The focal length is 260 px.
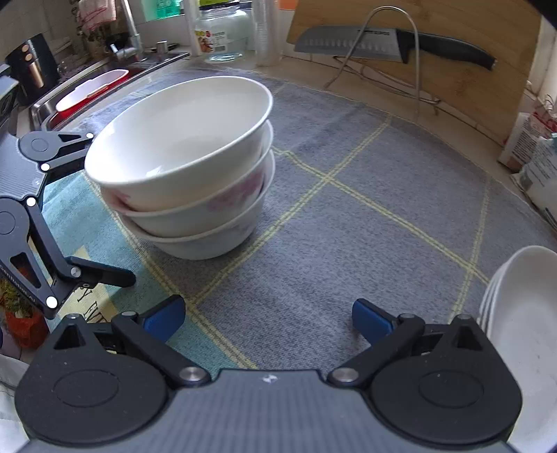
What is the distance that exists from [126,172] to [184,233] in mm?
64

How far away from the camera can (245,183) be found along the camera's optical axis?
0.414 feet

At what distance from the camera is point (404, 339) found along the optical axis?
0.072 m

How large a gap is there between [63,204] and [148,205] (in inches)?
8.50

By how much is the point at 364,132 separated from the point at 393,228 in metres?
0.136

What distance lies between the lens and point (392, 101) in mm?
310

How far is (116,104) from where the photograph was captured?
0.359 meters

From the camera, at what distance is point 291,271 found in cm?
17.3

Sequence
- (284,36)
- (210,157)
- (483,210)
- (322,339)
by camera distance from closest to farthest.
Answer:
(210,157)
(322,339)
(483,210)
(284,36)

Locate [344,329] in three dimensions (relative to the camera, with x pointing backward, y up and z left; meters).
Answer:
(-0.148, -0.056, -0.046)

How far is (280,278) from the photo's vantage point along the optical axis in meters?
0.170

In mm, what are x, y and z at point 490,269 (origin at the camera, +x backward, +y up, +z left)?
(-160, -27, -190)

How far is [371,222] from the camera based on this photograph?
19.4cm

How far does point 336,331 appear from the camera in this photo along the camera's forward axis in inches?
5.84

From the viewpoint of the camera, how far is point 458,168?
231 mm

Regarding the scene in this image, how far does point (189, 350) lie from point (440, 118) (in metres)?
0.421

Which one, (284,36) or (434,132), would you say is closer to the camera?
(434,132)

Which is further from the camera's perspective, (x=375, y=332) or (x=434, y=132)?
(x=434, y=132)

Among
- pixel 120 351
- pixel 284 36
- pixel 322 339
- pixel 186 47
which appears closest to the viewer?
pixel 120 351

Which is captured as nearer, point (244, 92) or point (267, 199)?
point (244, 92)

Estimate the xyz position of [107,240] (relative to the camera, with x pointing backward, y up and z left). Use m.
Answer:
(-0.195, -0.002, 0.142)

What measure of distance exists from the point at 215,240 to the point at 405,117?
0.993 ft

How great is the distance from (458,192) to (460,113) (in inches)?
8.22
